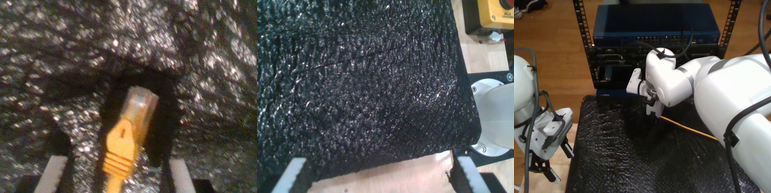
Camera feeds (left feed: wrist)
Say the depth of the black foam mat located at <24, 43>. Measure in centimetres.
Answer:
12.6 cm
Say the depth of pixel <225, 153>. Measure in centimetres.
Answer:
16.1 cm
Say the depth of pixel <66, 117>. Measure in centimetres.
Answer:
13.9 cm
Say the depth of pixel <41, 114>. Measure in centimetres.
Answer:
13.7 cm
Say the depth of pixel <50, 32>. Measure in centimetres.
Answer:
12.6 cm
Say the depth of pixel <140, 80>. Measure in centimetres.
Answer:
14.0 cm
